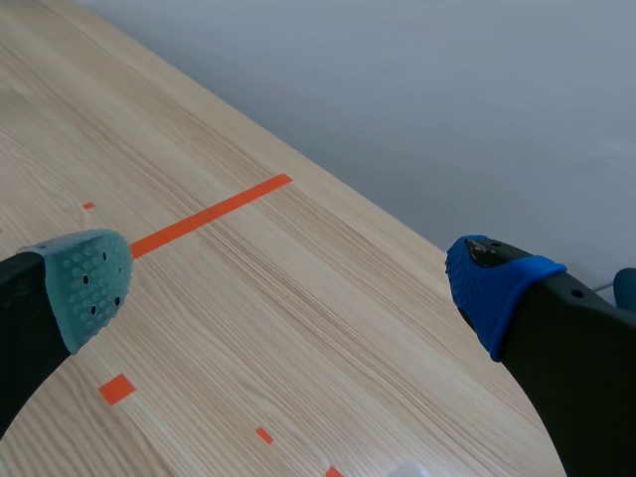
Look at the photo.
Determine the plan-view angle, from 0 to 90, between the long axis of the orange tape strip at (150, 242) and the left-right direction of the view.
50 degrees

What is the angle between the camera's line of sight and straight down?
47 degrees

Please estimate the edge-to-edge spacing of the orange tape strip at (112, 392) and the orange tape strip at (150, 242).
5.0 inches

